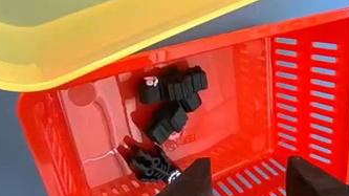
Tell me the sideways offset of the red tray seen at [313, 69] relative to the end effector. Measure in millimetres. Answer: 43 millimetres to the right, roughly.
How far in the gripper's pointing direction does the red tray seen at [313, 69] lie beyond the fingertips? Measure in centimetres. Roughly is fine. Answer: 9 centimetres in the pointing direction.
